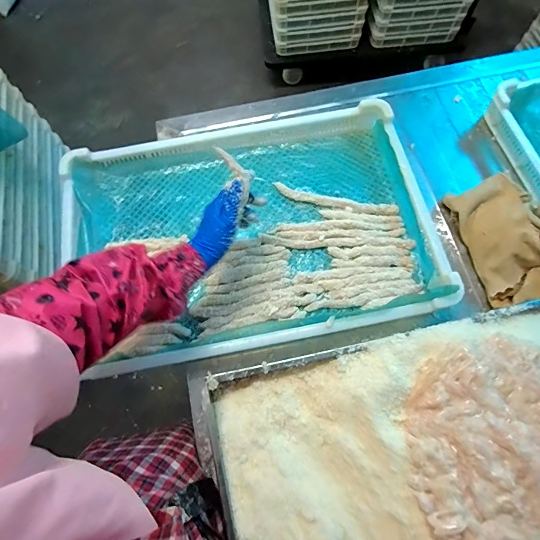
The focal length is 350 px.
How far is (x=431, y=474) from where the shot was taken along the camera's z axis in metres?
0.40

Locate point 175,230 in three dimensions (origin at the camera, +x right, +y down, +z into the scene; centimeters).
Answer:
(-16.5, -6.9, 61.6)

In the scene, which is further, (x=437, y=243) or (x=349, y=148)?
(x=349, y=148)

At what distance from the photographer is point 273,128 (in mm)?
650

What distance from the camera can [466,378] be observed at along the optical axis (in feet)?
1.39

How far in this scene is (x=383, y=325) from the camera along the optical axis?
0.55 meters

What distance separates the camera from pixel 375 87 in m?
0.73

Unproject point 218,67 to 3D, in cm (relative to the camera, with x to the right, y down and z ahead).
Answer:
(-28.5, -111.2, 193.5)

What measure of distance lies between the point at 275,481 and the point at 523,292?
0.45m

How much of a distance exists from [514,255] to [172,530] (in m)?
0.56

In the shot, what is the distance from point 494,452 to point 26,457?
0.45 meters

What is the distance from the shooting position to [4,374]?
227 millimetres

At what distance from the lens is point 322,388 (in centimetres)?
45.7

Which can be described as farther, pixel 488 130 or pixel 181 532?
pixel 488 130

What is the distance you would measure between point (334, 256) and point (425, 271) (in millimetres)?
147

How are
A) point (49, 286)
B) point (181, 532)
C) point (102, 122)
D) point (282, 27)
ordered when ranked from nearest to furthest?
point (181, 532)
point (49, 286)
point (282, 27)
point (102, 122)

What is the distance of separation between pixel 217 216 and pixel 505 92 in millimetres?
571

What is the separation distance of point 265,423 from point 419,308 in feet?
0.89

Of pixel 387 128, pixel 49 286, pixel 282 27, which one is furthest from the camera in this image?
pixel 282 27

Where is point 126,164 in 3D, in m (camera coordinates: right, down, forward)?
(-0.263, -0.194, 0.647)

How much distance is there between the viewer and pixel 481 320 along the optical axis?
471 millimetres

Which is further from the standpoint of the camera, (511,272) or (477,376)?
(511,272)

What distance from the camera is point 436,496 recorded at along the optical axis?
15.36 inches
